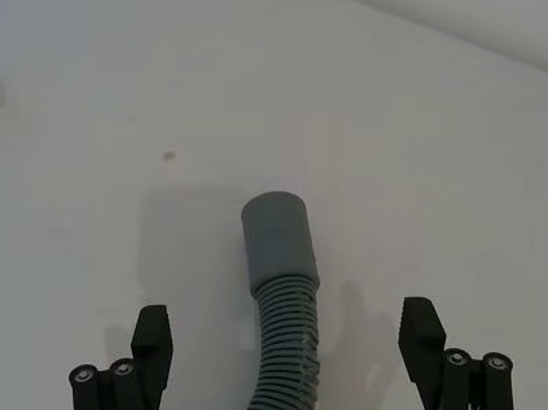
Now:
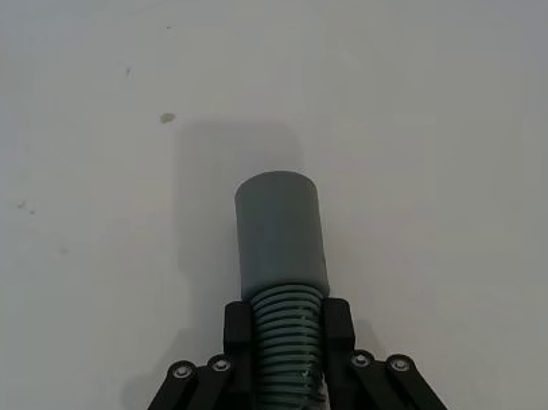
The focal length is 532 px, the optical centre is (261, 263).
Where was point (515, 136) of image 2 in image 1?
[450, 185]
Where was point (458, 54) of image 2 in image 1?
[402, 123]
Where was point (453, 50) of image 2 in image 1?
[398, 120]
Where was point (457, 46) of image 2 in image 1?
[401, 117]
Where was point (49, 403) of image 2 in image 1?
hidden
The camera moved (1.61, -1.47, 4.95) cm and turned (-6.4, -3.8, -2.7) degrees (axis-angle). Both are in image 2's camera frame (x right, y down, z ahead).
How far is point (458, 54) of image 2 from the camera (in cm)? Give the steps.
Match in image 1: (402, 123)
Lens distortion: small
Corrected for the turn = (402, 123) rotated by (6.4, 3.8, 2.7) degrees = (455, 62)
Disparity in y = 62 - 54 = 8 px, too small to triangulate
Estimated depth ≈ 23.8 cm
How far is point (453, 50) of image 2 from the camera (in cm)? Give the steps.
Match in image 1: (398, 120)
Lens distortion: small
Corrected for the turn = (398, 120) rotated by (6.4, 3.8, 2.7) degrees = (451, 58)
Disparity in y = 58 - 50 = 8 px, too small to triangulate
Estimated depth ≈ 23.9 cm
